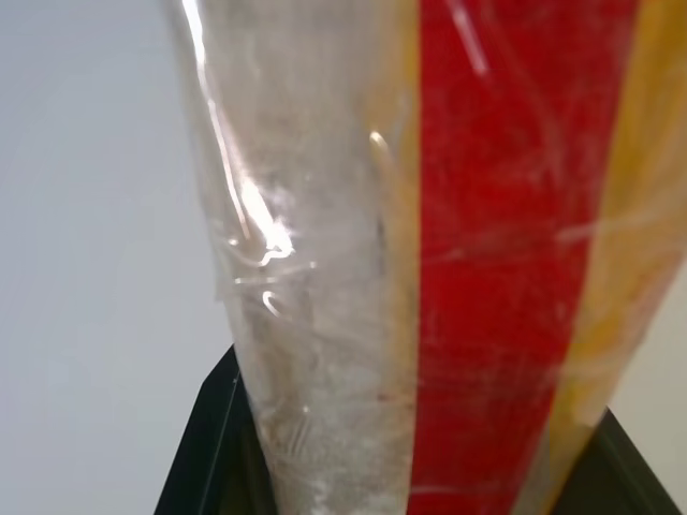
Find out if the spot at <203, 420> is farther than 0.1 m from the camera

No.

i need the depth for the spot at <597, 459>

0.069 m.

Depth reading at the spot at <264, 491>?

0.069 m.

Checking: how far is the spot at <619, 477> from my camera right now?

0.064 m.

